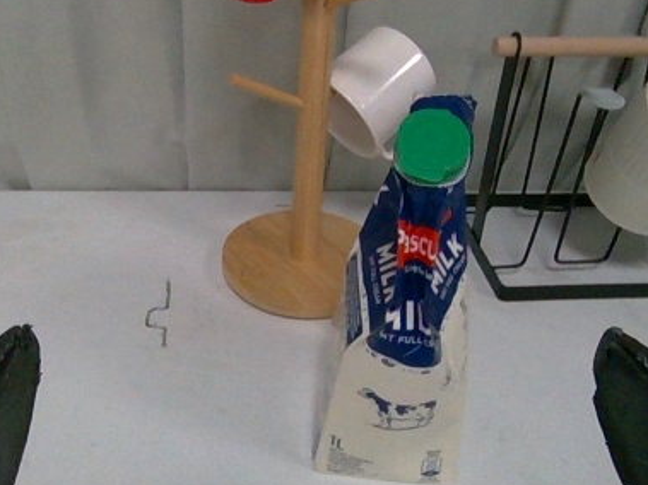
farther one between the milk seen at (404, 291) and the point at (510, 277) ... the point at (510, 277)
the point at (57, 151) z distance from camera ... 56.1 centimeters
camera range to the point at (228, 386) ... 43.2 centimeters
further back: the point at (409, 321) or the point at (571, 144) ... the point at (571, 144)
direct distance the point at (565, 101)–the milk seen at (404, 291) ... 33.0 centimeters
spatial distance the point at (409, 321) to the point at (571, 144) ... 36.9 centimeters
est. distance the point at (510, 277) to the point at (57, 151) ... 38.3 centimeters
